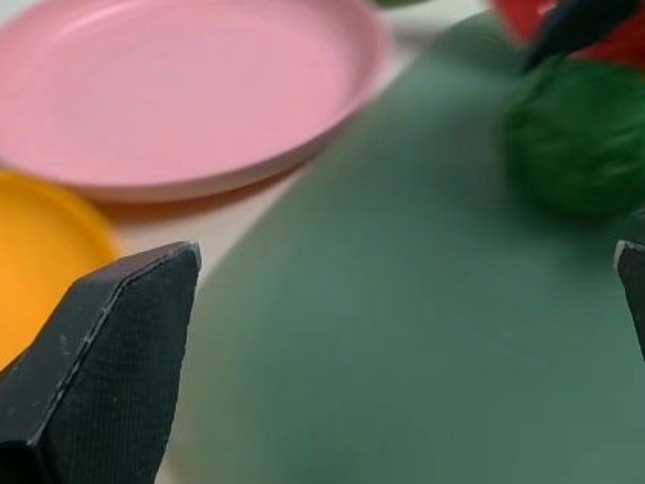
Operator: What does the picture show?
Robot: It shows a close-up gripper view of a green surface with a rounded green object on the right and pink and orange-yellow dishes on the left.
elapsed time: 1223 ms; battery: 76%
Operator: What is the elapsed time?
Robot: The elapsed time is 1223 ms.
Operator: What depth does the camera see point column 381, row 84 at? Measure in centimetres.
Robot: 29.0 centimeters
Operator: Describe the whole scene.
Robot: A pink plate and part of an orange-yellow dish sit at the left, beside a large dull green surface. A crumpled-looking, rounded green object is at the upper right, with something red and something dark next to it. Two dark gripper fingers reach in from the left and right edges, and the background is blurry.
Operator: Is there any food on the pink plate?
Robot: No, the pink plate looks empty.
